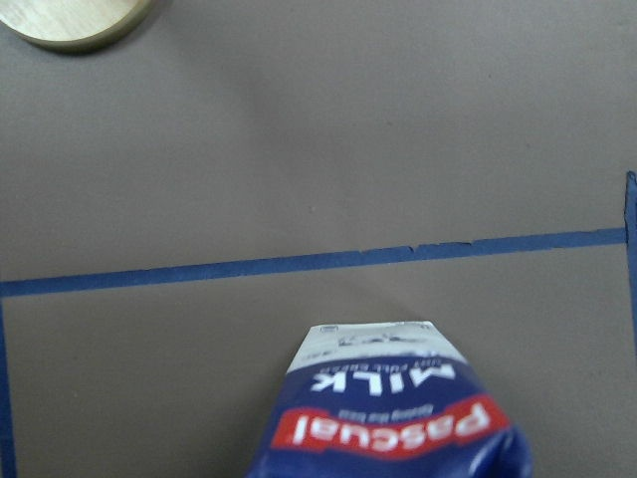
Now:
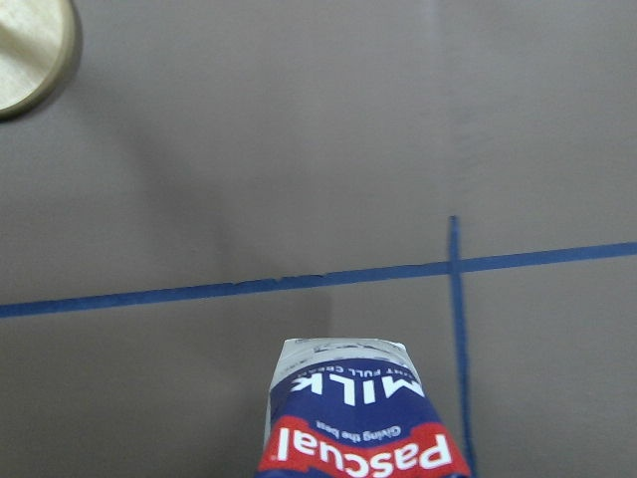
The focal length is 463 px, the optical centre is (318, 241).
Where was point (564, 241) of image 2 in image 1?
out of view
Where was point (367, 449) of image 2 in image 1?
moved
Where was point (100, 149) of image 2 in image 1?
[200, 88]
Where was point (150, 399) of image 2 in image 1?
[258, 391]
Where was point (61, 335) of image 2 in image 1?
[151, 312]
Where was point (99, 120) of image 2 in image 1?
[199, 54]
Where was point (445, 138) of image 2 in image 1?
[622, 76]
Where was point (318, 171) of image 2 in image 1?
[466, 115]
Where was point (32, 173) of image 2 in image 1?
[118, 117]
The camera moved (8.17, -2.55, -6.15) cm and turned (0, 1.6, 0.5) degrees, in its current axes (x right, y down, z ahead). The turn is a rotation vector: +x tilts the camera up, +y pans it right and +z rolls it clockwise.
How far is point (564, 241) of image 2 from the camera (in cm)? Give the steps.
Same point in image 1: out of view, so can't triangulate
Depth by eye: about 35.0 cm
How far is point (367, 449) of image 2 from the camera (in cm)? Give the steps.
Same point in image 1: it moved, so can't triangulate
Depth by eye: about 16.6 cm
